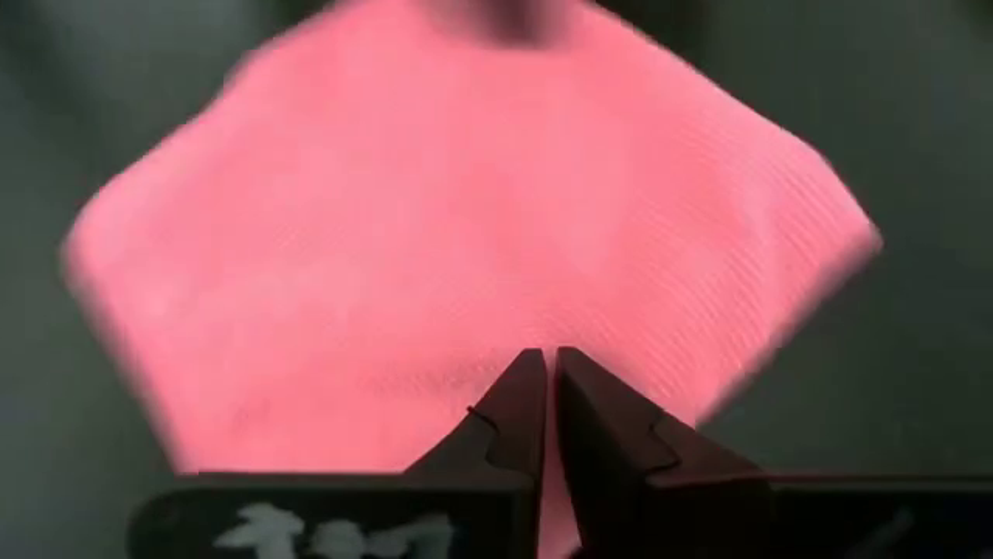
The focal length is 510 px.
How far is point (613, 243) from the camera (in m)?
0.126
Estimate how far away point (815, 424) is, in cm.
11.6
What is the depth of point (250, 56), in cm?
17.2
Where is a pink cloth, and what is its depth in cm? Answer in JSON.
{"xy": [436, 201], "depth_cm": 13.1}
